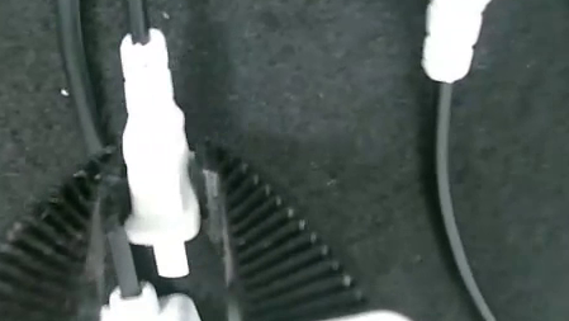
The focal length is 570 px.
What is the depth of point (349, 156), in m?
0.137
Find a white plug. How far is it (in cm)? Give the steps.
Pixel: (153, 99)
Edge pixels: (123, 154), (188, 151)
Apparent size = sqrt((188 - 123)^2 + (154 - 151)^2) = 65 px
True size: about 1.4 cm
Distance from the camera = focal length * true size / apparent size = 570 * 1.4 / 65 = 12.3 cm
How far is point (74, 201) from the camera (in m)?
0.107
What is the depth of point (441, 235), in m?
0.148
